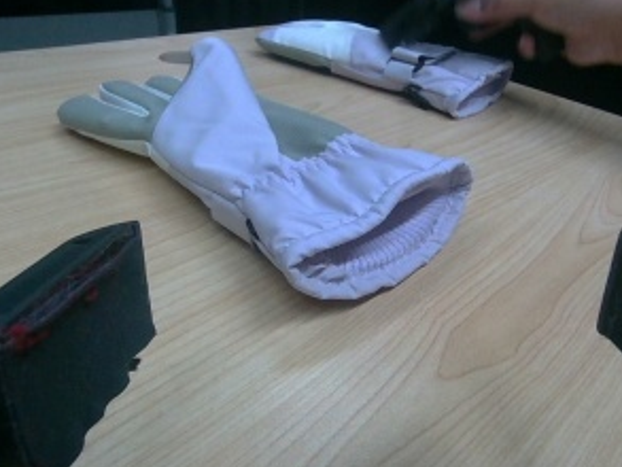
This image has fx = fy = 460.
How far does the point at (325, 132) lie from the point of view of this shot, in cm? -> 25.3 cm.
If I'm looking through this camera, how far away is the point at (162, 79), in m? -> 0.329 m.
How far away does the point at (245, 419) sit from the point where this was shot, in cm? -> 14.4 cm.
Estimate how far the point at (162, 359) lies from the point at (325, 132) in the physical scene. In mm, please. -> 148 mm.
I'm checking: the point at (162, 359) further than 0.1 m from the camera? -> Yes.
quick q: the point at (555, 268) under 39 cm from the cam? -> Yes.
